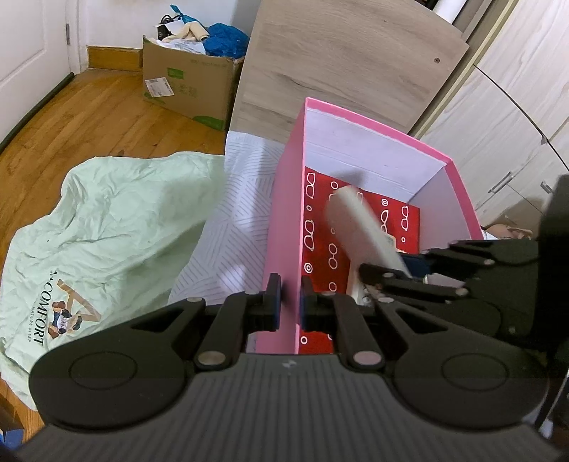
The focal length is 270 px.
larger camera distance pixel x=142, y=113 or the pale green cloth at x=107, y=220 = pixel x=142, y=113
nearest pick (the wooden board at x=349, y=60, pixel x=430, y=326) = pixel x=430, y=326
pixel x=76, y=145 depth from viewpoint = 63.4cm
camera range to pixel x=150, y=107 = 80.6cm
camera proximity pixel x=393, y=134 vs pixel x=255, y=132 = pixel x=393, y=134
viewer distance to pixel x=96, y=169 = 54.5cm
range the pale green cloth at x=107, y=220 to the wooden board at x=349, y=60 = 66.5cm
